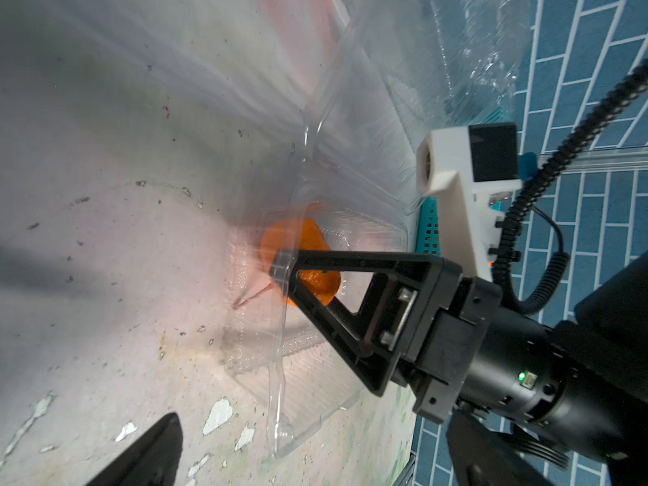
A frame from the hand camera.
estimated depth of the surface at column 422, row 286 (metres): 0.13
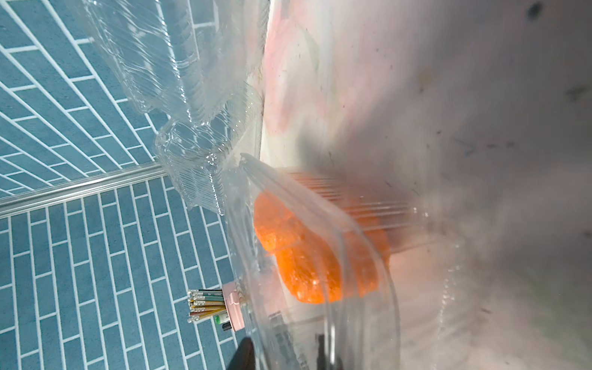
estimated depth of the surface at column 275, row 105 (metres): 0.26
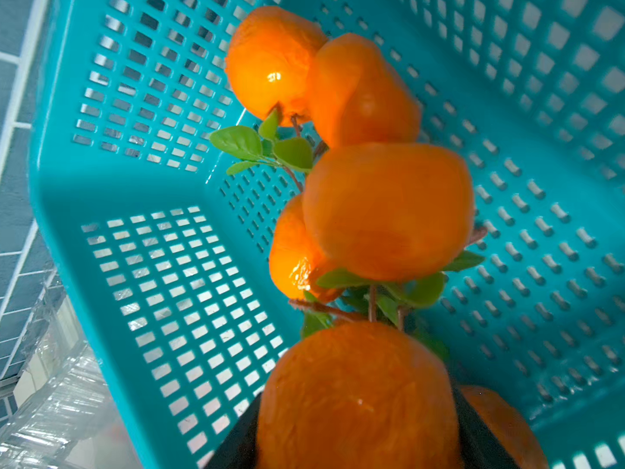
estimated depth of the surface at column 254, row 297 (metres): 0.23
